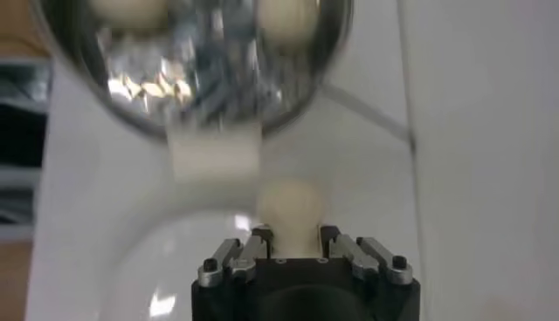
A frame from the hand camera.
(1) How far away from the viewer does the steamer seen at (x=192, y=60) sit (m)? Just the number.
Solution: 0.323
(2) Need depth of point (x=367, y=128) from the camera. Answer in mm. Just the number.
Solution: 506
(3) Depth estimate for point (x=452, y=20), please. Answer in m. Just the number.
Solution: 0.440
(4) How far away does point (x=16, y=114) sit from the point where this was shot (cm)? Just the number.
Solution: 78.2
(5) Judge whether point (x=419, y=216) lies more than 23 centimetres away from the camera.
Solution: Yep
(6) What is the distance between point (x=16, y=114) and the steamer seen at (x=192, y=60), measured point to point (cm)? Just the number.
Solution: 77.8
